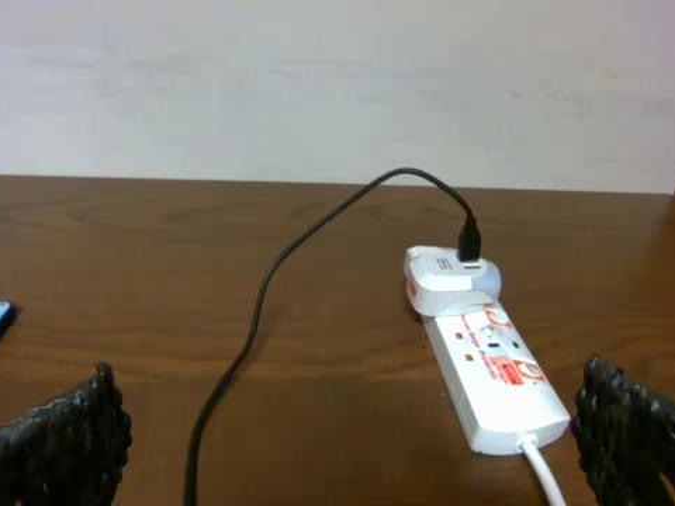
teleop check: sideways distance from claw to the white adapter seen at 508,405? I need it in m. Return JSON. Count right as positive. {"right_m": 0.101}
